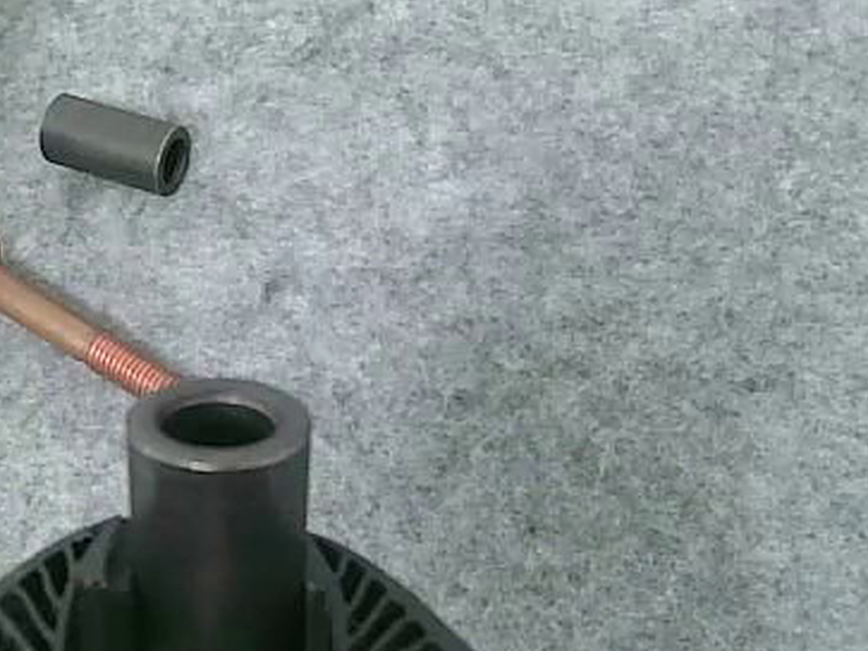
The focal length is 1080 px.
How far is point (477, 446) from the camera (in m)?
0.24
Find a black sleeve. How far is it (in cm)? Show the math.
Location: (214, 489)
Endpoints: (127, 558), (304, 561)
Apparent span = √((304 − 127)² + (561 − 558)²) = 177 px
Physical span ≈ 2.0 cm
Distance from the camera = focal length × physical span ÷ apparent span = 1080 × 2.0 ÷ 177 = 12.2 cm
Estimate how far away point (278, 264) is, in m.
0.26
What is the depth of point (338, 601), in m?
0.12
